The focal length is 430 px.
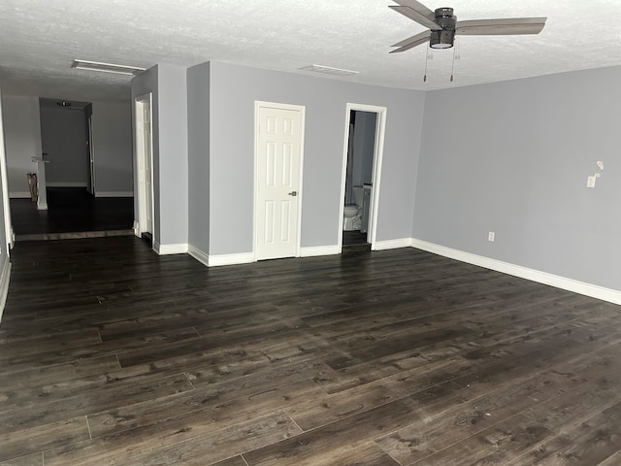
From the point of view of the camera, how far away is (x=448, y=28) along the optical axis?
2.63m

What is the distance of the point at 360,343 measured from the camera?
11.0ft

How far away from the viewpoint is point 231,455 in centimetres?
205

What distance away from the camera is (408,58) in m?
4.32

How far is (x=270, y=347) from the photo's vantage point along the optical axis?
3.23 meters

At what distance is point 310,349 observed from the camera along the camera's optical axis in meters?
3.23

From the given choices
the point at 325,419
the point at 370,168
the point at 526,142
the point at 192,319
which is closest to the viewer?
the point at 325,419

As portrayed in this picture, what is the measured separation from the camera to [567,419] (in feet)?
8.11

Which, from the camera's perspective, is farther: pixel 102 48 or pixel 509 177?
pixel 509 177

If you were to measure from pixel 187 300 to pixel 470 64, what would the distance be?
3.77 meters

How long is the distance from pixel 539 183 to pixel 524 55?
1.69 m

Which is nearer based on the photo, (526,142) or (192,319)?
(192,319)

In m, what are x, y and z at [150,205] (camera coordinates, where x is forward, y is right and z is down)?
(6.32, -2.36, -0.41)

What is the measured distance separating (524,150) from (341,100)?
2438 mm

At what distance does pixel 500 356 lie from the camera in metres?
3.23

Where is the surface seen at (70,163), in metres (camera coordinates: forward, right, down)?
(13.04, -7.31, -2.11)

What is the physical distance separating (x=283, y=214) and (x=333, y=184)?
87 cm

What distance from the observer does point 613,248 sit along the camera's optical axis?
14.9ft

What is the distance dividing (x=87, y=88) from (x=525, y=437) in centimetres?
839

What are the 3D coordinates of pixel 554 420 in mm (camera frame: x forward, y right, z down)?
(2457, 1400, 1078)

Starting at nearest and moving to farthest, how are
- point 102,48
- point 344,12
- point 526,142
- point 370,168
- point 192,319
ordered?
point 344,12 < point 192,319 < point 102,48 < point 526,142 < point 370,168

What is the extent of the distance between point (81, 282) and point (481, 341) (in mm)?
3970

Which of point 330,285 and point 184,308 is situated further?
point 330,285
